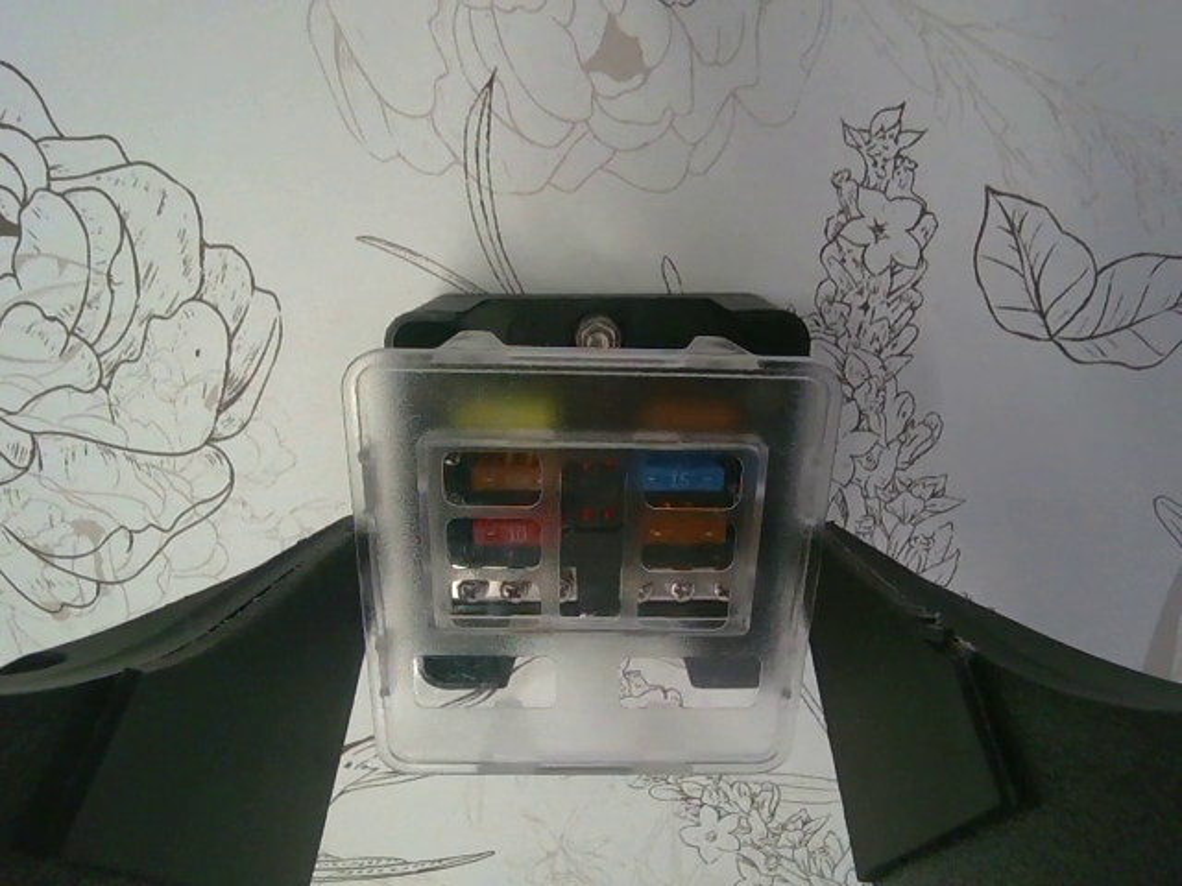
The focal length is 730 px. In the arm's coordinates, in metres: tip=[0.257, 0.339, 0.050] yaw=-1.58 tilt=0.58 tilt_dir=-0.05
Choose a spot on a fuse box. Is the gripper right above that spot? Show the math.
Fuse box: pixel (591, 318)
Going straight down, the gripper lands at: (569, 534)
Error right in the image: about 0.006 m
Error up in the image: about 0.042 m
Image right, in the arm's axes = (cos(yaw), sin(yaw)) = (cos(-1.58), sin(-1.58)) = (-0.009, -1.000)
Image up, in the arm's axes = (-sin(yaw), cos(yaw)) = (1.000, -0.009)
Move = error right * image right + error up * image up = 0.006 * (-0.009, -1.000) + 0.042 * (1.000, -0.009) = (0.042, -0.006) m
New position = tip + move = (0.257, 0.339) + (0.042, -0.006) = (0.299, 0.333) m
Distance to move = sqrt(0.042^2 + (-0.006)^2) = 0.042 m
Lined up (within 0.02 m)? 0.042 >= 0.02, so no
